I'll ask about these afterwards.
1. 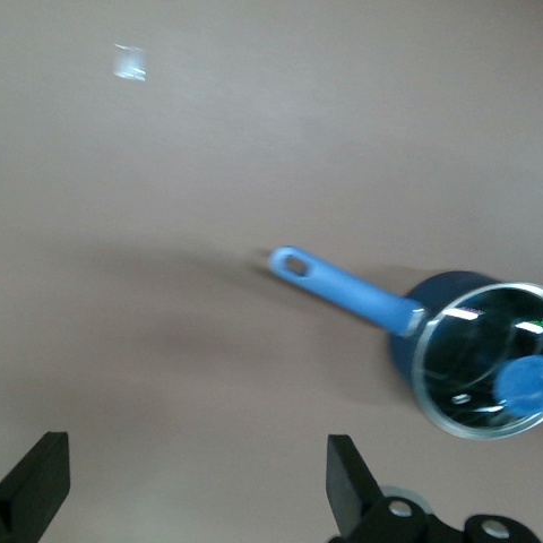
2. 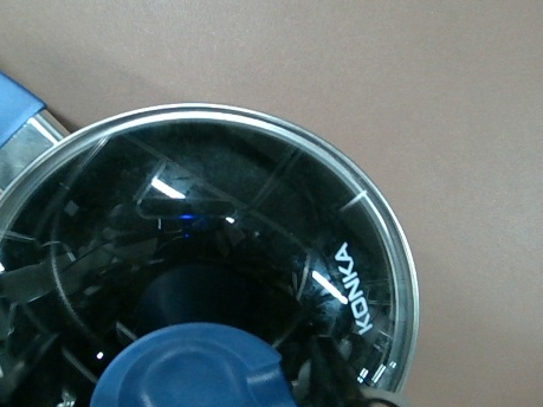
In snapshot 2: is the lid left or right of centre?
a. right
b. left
b. left
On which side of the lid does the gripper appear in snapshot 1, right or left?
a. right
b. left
b. left
